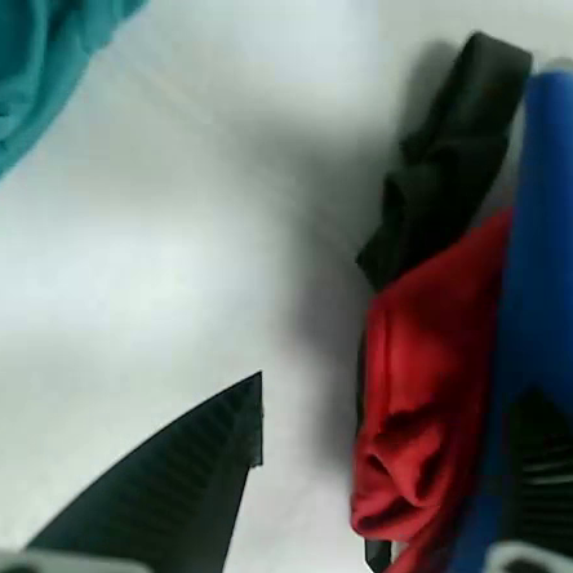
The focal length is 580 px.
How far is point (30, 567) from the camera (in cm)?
7.2
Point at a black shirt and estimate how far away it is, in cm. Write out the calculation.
Pixel: (451, 143)
Edge pixels: (374, 289), (513, 46)
Apparent size = sqrt((513 - 374)^2 + (289 - 46)^2) = 280 px
True size: about 7.7 cm
Distance from the camera = focal length * true size / apparent size = 580 * 7.7 / 280 = 15.9 cm
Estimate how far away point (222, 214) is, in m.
0.168
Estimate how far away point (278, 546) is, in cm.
19.1
